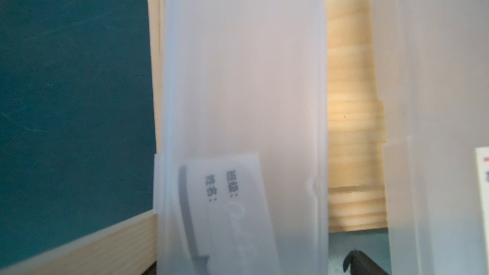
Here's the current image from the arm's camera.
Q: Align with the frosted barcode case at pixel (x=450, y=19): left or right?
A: Right.
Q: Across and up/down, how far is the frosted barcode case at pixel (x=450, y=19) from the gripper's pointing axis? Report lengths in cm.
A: 9.9 centimeters to the right and 10.0 centimeters up.
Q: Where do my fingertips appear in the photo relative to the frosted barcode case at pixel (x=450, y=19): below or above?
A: Below.
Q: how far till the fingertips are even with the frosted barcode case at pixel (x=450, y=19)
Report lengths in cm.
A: 5.1 centimeters.
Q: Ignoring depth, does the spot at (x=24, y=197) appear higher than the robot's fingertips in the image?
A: Yes.
